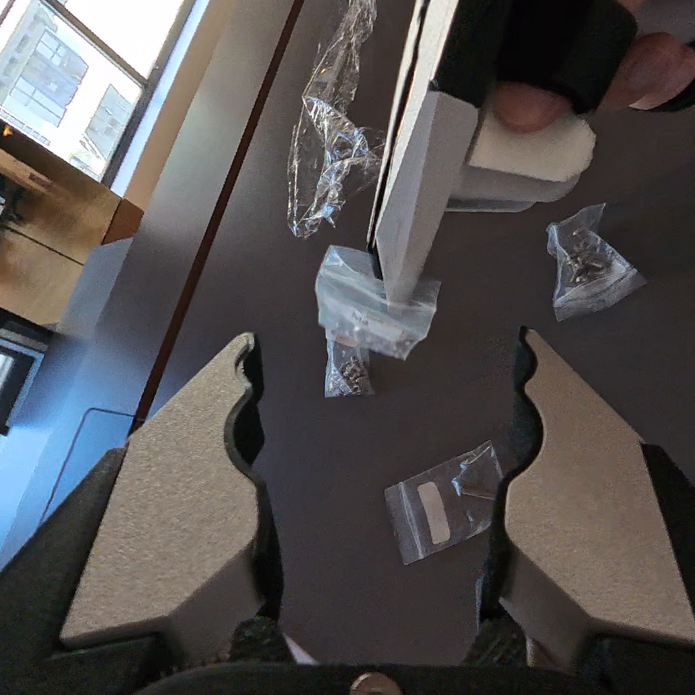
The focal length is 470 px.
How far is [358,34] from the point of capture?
44.9 cm

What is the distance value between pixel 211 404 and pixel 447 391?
173mm

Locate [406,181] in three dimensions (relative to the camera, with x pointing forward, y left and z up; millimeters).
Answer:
(138, -18, 47)

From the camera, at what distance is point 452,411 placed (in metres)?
0.25

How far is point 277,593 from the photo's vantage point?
262 millimetres

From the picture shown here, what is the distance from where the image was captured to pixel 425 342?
276 millimetres

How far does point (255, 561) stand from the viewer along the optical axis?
0.07m

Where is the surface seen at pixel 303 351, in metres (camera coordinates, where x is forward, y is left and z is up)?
(0.339, 0.028, -0.005)

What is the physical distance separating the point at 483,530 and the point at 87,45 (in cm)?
434.7

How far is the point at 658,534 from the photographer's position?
2.60 inches

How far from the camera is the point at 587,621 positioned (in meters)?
0.06

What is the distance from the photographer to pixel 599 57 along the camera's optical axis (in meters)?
0.12

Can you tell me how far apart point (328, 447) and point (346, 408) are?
2.6cm

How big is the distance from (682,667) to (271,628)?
50 millimetres

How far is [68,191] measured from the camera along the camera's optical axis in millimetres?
2773

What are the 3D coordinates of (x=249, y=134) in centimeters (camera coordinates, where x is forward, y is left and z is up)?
(54.1, 10.1, 22.6)

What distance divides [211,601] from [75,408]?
0.53m
